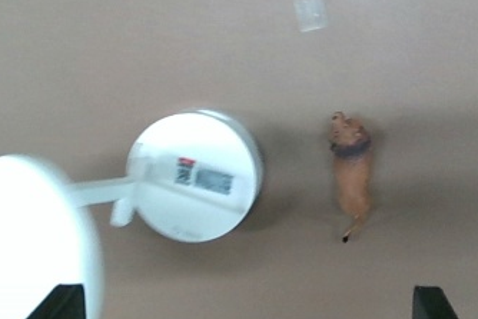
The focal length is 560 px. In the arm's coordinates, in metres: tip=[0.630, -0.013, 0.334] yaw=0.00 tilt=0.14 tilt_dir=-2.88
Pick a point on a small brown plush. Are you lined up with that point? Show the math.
Small brown plush: pixel (349, 140)
Going straight down, the gripper lands at: (326, 110)
Error right in the image: about 0.022 m
Error up in the image: about -0.012 m
Image right, in the arm's axes = (cos(yaw), sin(yaw)) = (cos(0.00), sin(0.00)) = (1.000, 0.000)
Image up, in the arm's axes = (-sin(yaw), cos(yaw)) = (0.000, 1.000)
Move = error right * image right + error up * image up = 0.022 * (1.000, 0.000) + (-0.012) * (0.000, 1.000) = (0.022, -0.012) m
Goal = tip + move = (0.630, -0.013) + (0.022, -0.012) = (0.652, -0.025) m
Length of the move = sqrt(0.022^2 + (-0.012)^2) = 0.025 m
Lined up (within 0.02 m)? 0.025 >= 0.02, so no
